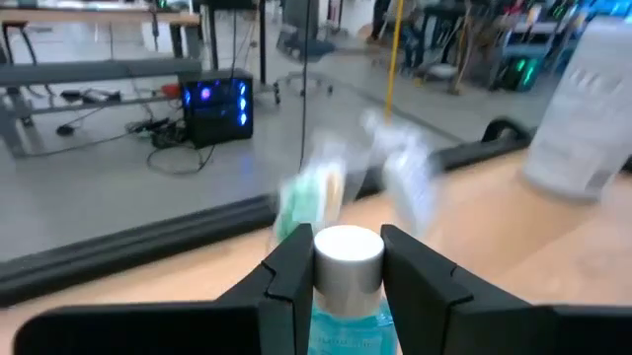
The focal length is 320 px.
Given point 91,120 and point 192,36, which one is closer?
point 192,36

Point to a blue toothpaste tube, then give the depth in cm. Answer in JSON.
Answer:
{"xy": [348, 260], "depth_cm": 8.7}

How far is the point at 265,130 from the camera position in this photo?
102.48 inches

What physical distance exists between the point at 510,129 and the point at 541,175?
18.1 centimetres

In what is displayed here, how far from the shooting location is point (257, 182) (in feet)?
6.354

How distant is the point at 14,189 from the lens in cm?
169.9

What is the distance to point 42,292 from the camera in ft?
0.784

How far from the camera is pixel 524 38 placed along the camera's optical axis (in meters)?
3.885

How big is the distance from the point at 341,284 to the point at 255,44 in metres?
3.303

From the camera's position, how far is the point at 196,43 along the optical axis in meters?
2.315

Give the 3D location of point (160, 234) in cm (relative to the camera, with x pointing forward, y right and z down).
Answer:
(28.1, -13.9, 4.7)

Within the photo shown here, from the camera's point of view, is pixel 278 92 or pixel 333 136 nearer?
pixel 333 136

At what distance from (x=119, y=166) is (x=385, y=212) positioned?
2.085m

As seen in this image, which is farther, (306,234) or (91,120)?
(91,120)

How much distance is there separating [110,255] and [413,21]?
472.9cm

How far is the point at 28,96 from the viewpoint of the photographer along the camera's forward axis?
212.8cm

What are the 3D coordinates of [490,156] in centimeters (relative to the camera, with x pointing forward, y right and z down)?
(51.2, 27.7, -3.9)

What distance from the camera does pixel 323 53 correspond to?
326.4cm
